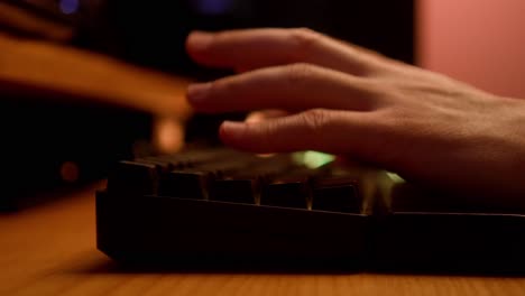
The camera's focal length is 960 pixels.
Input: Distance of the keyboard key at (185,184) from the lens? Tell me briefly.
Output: It's 342 mm away.
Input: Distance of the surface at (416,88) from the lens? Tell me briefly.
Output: It's 424 mm away.
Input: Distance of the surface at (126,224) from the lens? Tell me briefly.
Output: It's 341 mm away.
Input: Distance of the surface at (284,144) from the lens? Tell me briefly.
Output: It's 402 mm away.
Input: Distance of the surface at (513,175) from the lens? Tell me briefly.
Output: It's 376 mm away.
